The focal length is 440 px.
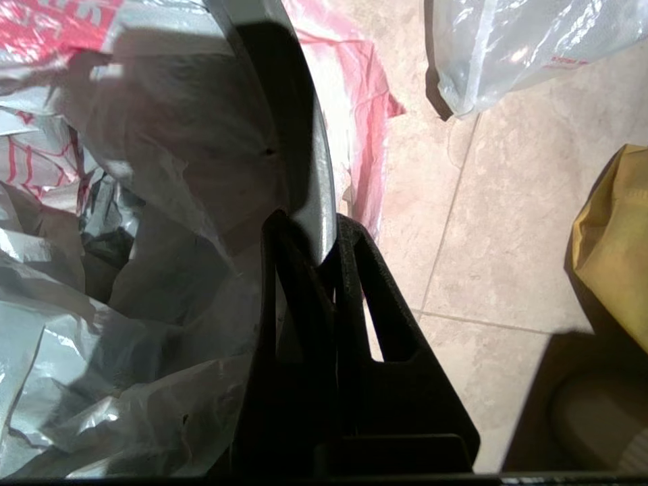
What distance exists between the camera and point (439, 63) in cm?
39.0

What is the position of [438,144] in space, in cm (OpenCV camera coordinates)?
(11.0, -9.6, 43.6)

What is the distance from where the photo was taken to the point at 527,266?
50.0 cm

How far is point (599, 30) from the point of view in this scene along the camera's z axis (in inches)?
14.63

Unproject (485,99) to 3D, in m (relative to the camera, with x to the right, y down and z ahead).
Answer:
(0.136, -0.122, 0.382)

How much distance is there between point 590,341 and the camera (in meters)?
0.55

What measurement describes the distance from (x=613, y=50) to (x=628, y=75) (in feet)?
0.34

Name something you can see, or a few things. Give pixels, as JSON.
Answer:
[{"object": "thin grey hoop", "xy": [313, 168]}]

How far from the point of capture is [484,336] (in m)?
0.51

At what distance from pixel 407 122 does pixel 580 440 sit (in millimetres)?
404

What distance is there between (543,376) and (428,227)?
0.25 metres

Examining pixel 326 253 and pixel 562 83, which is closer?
pixel 326 253

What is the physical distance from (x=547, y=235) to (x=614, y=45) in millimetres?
192

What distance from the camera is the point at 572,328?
537 millimetres

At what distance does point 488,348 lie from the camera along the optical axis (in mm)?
512

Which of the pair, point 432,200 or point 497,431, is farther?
point 497,431

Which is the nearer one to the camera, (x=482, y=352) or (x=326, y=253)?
(x=326, y=253)

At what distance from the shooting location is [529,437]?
0.56 m
